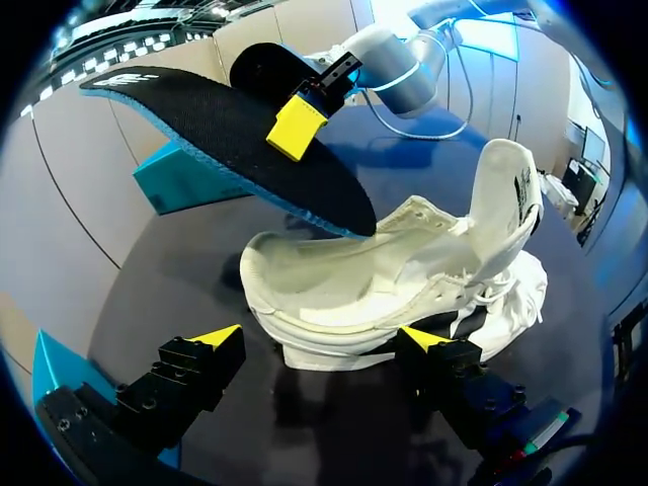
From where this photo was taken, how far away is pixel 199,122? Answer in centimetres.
6.8 centimetres.
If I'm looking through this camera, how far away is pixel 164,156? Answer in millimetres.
307 millimetres.
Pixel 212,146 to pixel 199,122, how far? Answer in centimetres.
1.8 centimetres.
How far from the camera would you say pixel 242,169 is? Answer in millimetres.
73 millimetres.
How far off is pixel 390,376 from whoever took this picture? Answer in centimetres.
15.9 centimetres.
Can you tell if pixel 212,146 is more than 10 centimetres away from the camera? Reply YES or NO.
NO.
